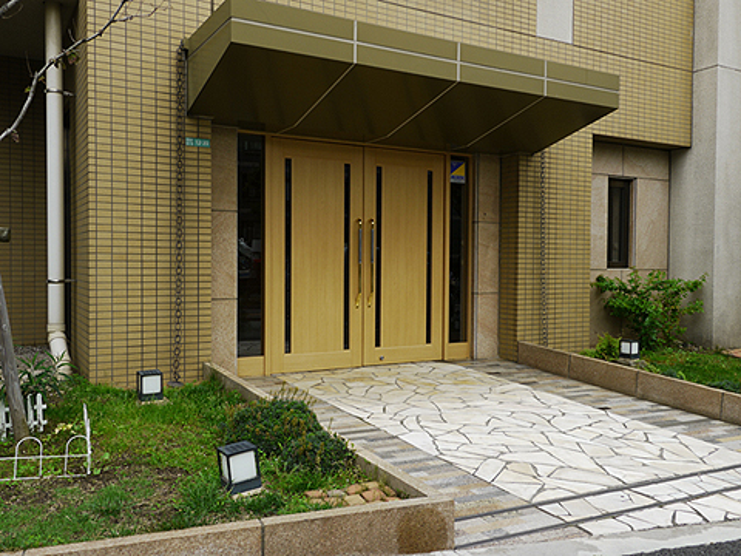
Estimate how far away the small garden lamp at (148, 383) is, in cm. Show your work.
Opposite edges: (150, 369), (150, 401)
Actual size ≈ 22.0 cm
Size in pixels = 401 - 369 = 32 px
Focal length ≈ 730 px
Distance = focal length × actual size / size in pixels = 730 × 22.0 / 32 = 501.9 cm
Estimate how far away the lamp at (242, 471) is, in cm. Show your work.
Opposite edges: (235, 442), (244, 492)
Actual size ≈ 23.8 cm
Size in pixels = √((244 - 235)² + (492 - 442)²) = 51 px
Distance = focal length × actual size / size in pixels = 730 × 23.8 / 51 = 340.7 cm
